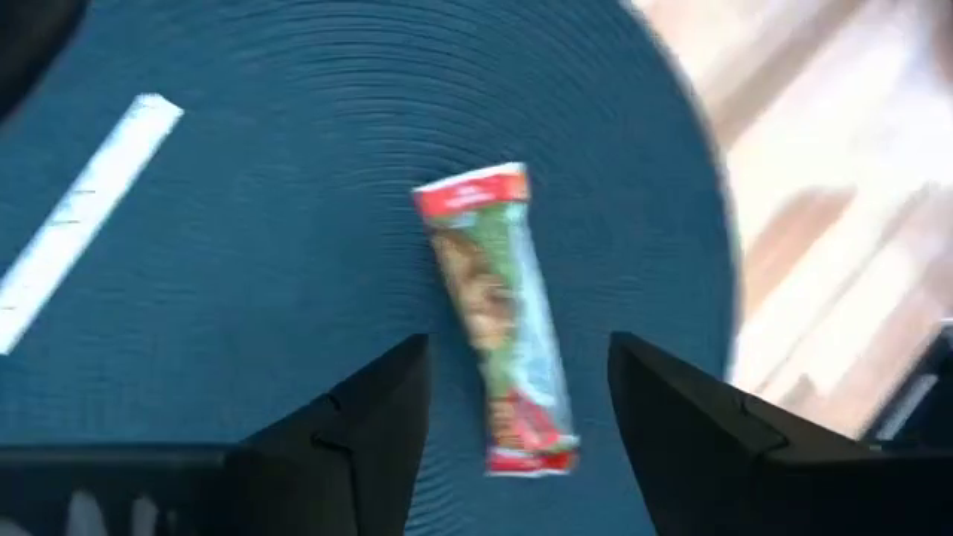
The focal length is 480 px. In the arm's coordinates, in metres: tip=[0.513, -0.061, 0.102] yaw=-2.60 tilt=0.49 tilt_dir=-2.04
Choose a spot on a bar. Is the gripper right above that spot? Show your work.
Bar: pixel (499, 319)
Spot straight below the gripper: (409, 299)
Offset right in the image ≈ 0.030 m
Offset up in the image ≈ -0.006 m
Image right, in the arm's axes = (cos(yaw), sin(yaw)) = (cos(-2.60), sin(-2.60)) = (-0.857, -0.516)
Image up, in the arm's axes = (-sin(yaw), cos(yaw)) = (0.516, -0.857)
Move = offset right × image right + offset up × image up = 0.030 × (-0.857, -0.516) + (-0.006) × (0.516, -0.857) = (-0.029, -0.010) m
Target = tip + move = (0.513, -0.061) + (-0.029, -0.010) = (0.484, -0.071) m
Distance to move = √((-0.029)² + (-0.010)²) = 0.031 m
Lined up (within 0.02 m)? 0.031 ≥ 0.02, so no
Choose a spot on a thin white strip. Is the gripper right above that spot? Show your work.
Thin white strip: pixel (90, 210)
Spot straight below the gripper: (409, 299)
Offset right in the image ≈ -0.106 m
Offset up in the image ≈ 0.036 m
Image right, in the arm's axes = (cos(yaw), sin(yaw)) = (cos(-2.60), sin(-2.60)) = (-0.857, -0.516)
Image up, in the arm's axes = (-sin(yaw), cos(yaw)) = (0.516, -0.857)
Move = offset right × image right + offset up × image up = -0.106 × (-0.857, -0.516) + 0.036 × (0.516, -0.857) = (0.109, 0.024) m
Target = tip + move = (0.513, -0.061) + (0.109, 0.024) = (0.622, -0.037) m
Distance to move = √(0.109² + 0.024²) = 0.112 m
Lined up (within 0.02 m)? 0.112 ≥ 0.02, so no
